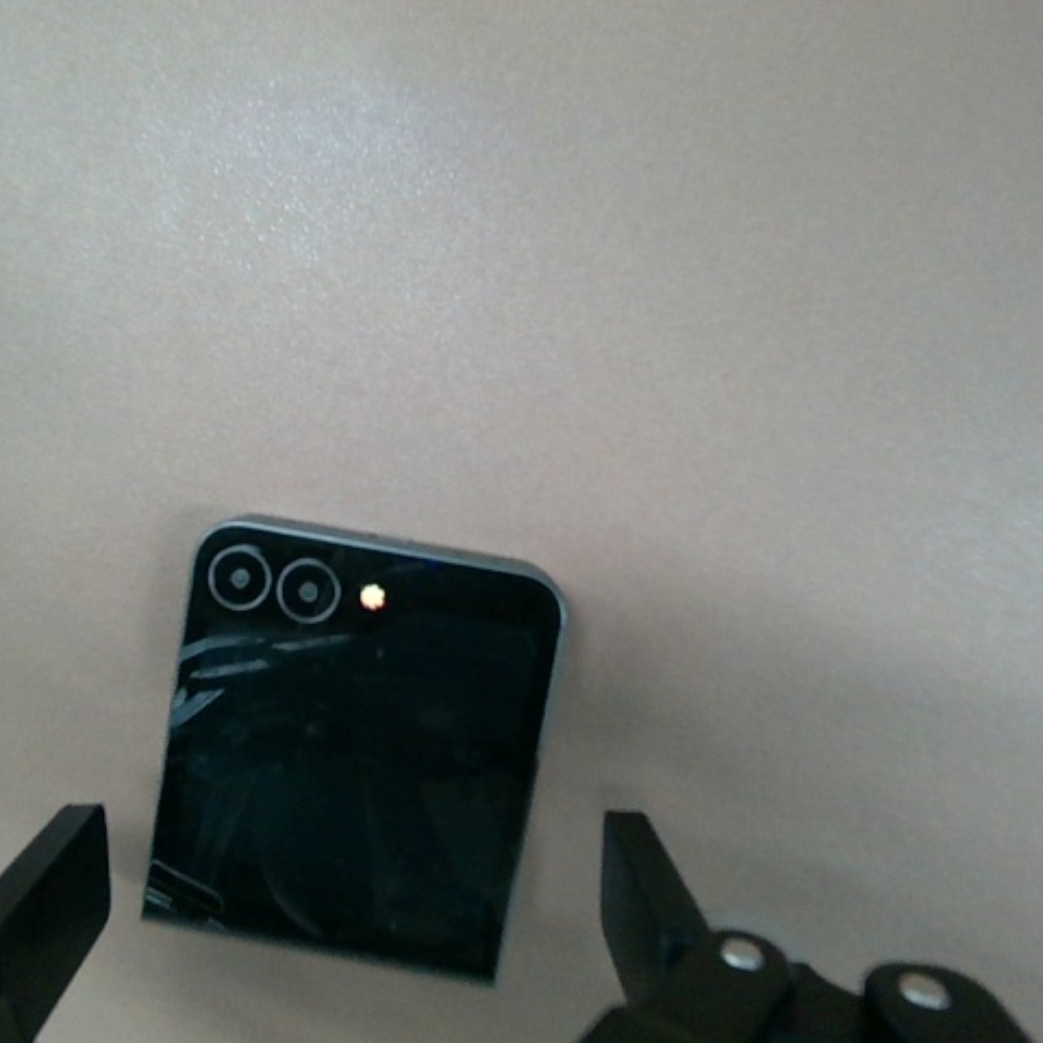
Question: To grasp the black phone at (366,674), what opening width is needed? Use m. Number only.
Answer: 0.072

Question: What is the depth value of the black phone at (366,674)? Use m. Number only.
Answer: 0.162

